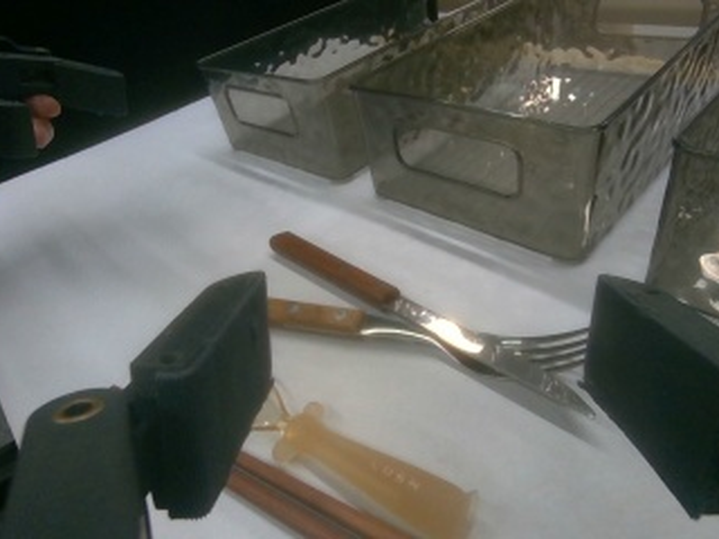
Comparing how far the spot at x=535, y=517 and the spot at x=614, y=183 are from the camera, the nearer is the spot at x=535, y=517.
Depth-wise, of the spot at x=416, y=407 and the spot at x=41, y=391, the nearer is the spot at x=416, y=407.
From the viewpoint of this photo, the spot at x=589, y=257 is 25.1cm away.
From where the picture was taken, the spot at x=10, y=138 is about 22.1cm away.
